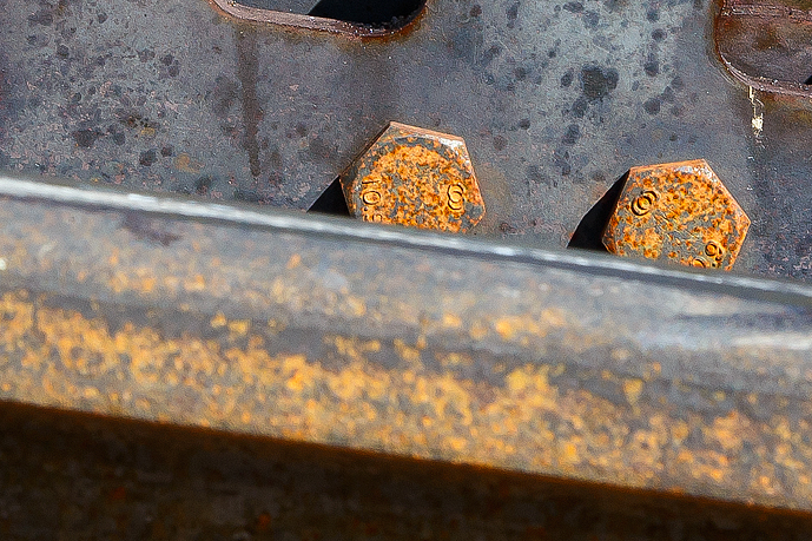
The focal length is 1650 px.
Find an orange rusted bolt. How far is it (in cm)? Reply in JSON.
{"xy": [677, 217], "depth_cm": 35.7}
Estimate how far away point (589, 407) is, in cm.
28.7
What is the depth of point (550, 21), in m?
0.359
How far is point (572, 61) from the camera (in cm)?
35.9
